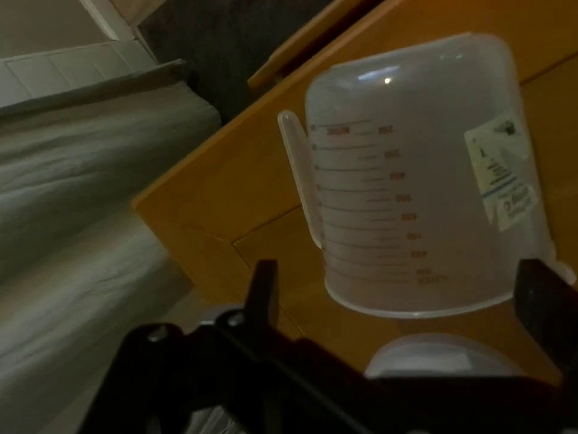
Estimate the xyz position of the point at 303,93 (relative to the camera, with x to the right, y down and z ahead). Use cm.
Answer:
(1.1, -8.9, 32.1)

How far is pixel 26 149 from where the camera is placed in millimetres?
885

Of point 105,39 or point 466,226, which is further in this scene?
point 105,39

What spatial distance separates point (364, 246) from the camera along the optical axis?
0.22 m

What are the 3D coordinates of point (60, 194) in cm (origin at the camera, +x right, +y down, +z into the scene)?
(-44.2, -4.3, 88.6)

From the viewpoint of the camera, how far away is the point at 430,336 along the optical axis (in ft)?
1.24

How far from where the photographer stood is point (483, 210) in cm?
19.8

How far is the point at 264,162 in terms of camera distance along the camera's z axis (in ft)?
1.19

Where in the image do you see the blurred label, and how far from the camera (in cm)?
(502, 171), 19.7 cm

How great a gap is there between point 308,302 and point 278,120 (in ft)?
0.59

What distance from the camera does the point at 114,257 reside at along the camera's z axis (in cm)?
90.2

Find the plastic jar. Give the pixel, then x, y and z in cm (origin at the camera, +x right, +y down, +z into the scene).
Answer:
(421, 242), at (6.2, 1.2, 20.4)

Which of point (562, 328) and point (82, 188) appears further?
point (82, 188)

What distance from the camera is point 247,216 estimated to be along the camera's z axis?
39.8 cm

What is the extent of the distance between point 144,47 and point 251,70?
1.187 ft

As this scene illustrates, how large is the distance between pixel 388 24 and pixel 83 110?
3.097ft

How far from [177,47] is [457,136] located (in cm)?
133.8

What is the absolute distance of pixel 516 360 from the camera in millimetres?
359

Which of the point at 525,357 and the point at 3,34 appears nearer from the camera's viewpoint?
the point at 525,357
